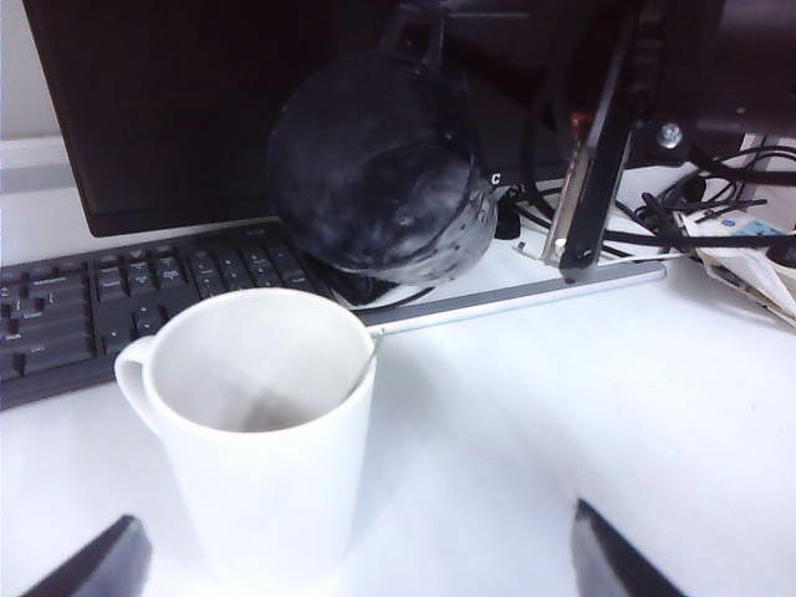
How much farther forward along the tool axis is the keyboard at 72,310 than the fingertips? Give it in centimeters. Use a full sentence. Depth-wise, along the approach, the keyboard at 72,310 lies in front of the fingers by 25.7 centimeters.
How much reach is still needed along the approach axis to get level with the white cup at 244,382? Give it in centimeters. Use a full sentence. For the fingertips to be even with the white cup at 244,382, the arm must advance 14.5 centimeters.
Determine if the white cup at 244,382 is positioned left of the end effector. Yes
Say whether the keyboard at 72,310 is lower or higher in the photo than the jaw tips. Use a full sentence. The keyboard at 72,310 is higher in the photo.
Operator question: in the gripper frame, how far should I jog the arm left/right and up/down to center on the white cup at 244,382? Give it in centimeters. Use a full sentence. In the end effector's frame, pointing the fingers straight at the white cup at 244,382 calls for a shift of 6.8 centimeters to the left and 8.1 centimeters down.
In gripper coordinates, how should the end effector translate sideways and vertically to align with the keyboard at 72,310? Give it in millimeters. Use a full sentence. The in-plane displacement from the gripper axis to the keyboard at 72,310 amounts to 214 millimeters to the left and 108 millimeters down.
